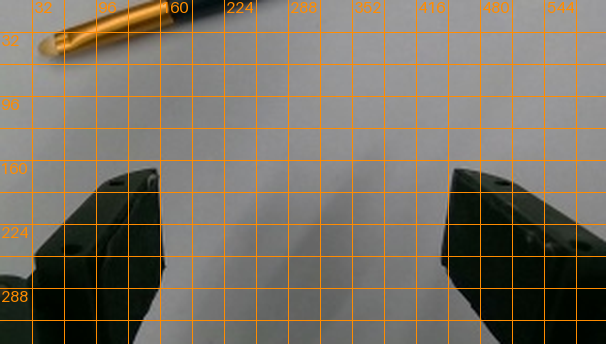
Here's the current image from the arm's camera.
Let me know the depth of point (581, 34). 143 millimeters
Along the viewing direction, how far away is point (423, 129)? 139 millimeters
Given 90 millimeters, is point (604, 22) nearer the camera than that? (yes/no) no
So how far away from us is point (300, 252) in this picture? 136 millimeters
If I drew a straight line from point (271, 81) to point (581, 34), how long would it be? 93 millimeters
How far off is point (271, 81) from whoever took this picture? 138 millimeters
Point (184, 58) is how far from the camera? 138 millimeters
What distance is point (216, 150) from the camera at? 137 millimeters
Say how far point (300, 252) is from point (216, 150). 40 millimeters
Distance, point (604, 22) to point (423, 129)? 62 millimeters
